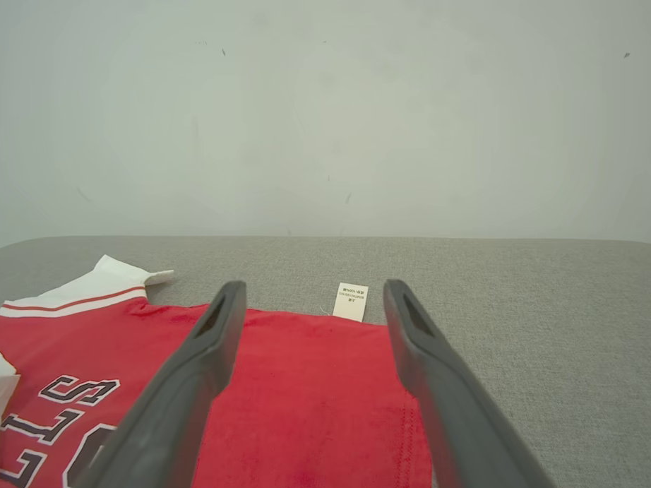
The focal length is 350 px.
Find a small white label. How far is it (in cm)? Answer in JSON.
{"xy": [351, 294], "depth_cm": 29.4}
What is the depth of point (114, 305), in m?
0.32
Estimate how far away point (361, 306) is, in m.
0.29
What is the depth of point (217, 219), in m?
0.68
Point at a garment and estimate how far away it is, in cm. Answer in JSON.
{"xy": [314, 440], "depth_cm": 20.7}
